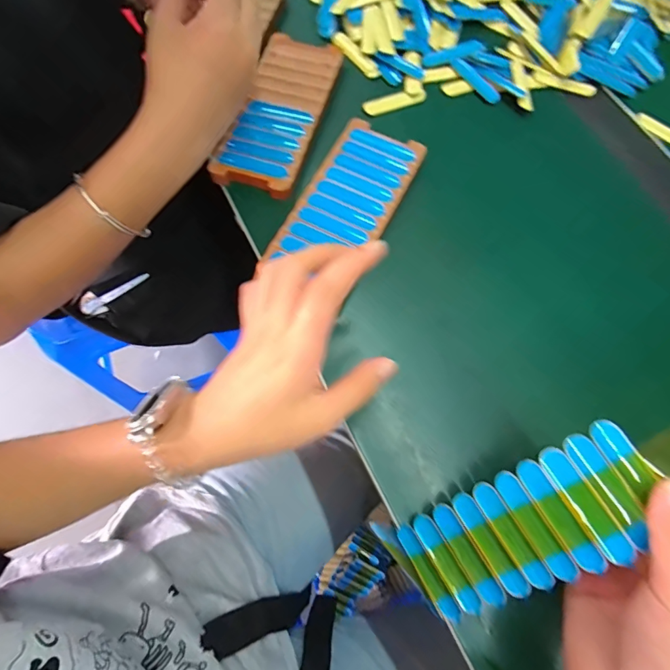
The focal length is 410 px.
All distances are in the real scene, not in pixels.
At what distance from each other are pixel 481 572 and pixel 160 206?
34.8 centimetres

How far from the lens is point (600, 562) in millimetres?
219

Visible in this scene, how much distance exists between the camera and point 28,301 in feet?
1.099

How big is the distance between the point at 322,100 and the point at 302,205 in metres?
0.119

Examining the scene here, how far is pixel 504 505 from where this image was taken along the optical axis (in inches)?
9.78

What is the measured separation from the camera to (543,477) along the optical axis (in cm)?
23.5

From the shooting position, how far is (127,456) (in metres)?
0.266

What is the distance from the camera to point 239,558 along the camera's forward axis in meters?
0.425

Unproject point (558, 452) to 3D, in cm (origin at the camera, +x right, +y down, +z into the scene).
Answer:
(12.5, 6.6, 23.2)

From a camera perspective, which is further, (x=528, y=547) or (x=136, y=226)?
(x=136, y=226)

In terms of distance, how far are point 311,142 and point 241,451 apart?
11.11 inches

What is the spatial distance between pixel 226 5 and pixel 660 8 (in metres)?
0.486

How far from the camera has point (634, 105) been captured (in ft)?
1.374

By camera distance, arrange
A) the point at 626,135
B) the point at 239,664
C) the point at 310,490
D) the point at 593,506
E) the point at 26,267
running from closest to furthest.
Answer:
1. the point at 593,506
2. the point at 26,267
3. the point at 239,664
4. the point at 626,135
5. the point at 310,490

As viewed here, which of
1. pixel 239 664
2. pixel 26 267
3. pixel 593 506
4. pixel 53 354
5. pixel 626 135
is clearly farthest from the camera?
pixel 53 354

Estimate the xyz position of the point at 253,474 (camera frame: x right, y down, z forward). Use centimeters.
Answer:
(-9.7, 16.6, 49.3)

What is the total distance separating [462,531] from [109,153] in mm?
351

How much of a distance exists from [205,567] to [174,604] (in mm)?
68

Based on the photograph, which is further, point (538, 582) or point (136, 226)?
point (136, 226)

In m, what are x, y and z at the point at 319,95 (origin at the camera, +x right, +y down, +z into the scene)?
(-0.015, -0.226, 0.392)

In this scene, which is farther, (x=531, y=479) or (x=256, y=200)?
(x=256, y=200)

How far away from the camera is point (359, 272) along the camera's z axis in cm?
22.5

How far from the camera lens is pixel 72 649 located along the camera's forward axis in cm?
23.5
